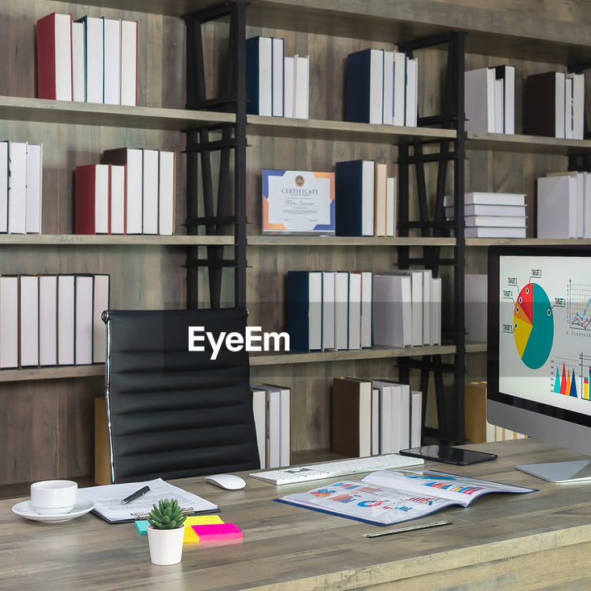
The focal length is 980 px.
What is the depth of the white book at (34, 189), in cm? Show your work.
Edges: (34, 144), (33, 233)
Actual span: about 28.3 cm
Apparent span = sqrt((34 - 33)^2 + (233 - 144)^2) = 89 px
Depth = focal length * actual span / apparent span = 980 * 28.3 / 89 = 311.6 cm
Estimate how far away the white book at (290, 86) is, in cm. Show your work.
Edges: (289, 55), (289, 118)
Actual span: about 22.8 cm
Apparent span = 118 - 55 = 63 px
Depth = focal length * actual span / apparent span = 980 * 22.8 / 63 = 354.7 cm
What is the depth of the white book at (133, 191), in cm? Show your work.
Edges: (134, 149), (134, 234)
Actual span: about 28.5 cm
Apparent span = 234 - 149 = 85 px
Depth = focal length * actual span / apparent span = 980 * 28.5 / 85 = 328.6 cm
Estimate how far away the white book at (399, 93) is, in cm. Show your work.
Edges: (399, 52), (398, 126)
Actual span: about 29.3 cm
Apparent span = sqrt((399 - 398)^2 + (126 - 52)^2) = 74 px
Depth = focal length * actual span / apparent span = 980 * 29.3 / 74 = 388.0 cm
